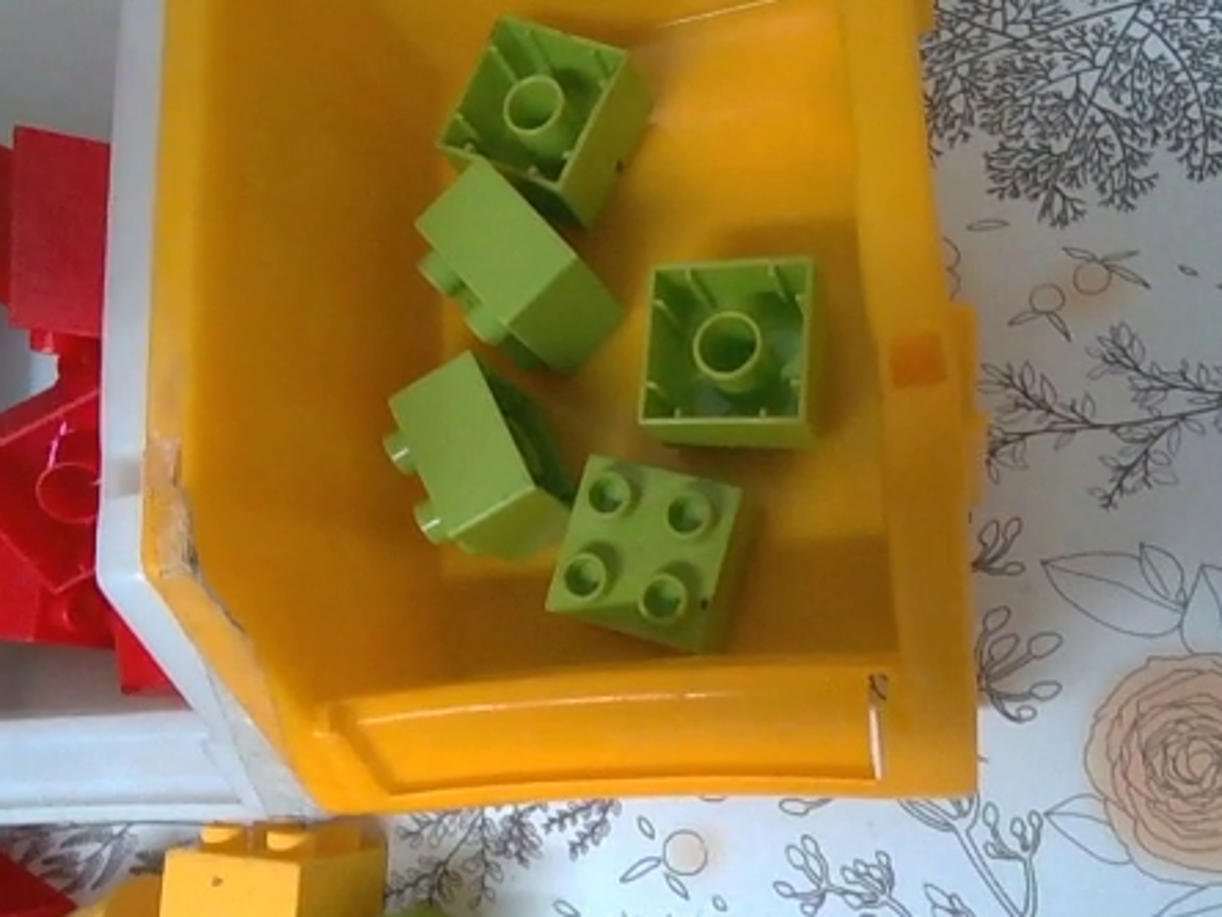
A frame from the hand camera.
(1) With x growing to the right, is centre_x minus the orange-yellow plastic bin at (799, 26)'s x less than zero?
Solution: Yes.
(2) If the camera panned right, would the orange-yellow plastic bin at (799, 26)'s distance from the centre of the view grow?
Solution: No.
